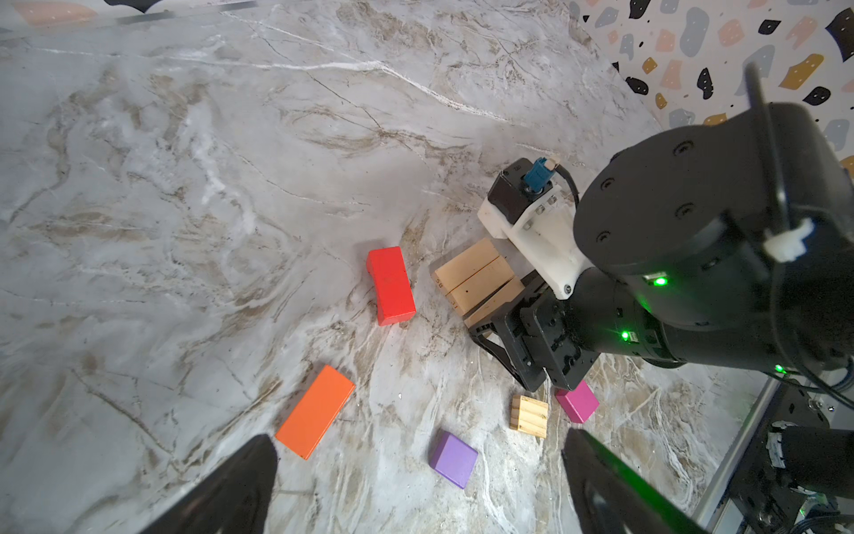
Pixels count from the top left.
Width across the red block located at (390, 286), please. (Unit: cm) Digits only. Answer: 3.1
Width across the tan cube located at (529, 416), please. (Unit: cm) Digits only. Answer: 3.5
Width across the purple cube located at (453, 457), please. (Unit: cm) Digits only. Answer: 3.5
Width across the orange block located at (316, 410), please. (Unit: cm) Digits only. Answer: 3.0
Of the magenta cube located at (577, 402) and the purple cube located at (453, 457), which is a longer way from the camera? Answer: magenta cube
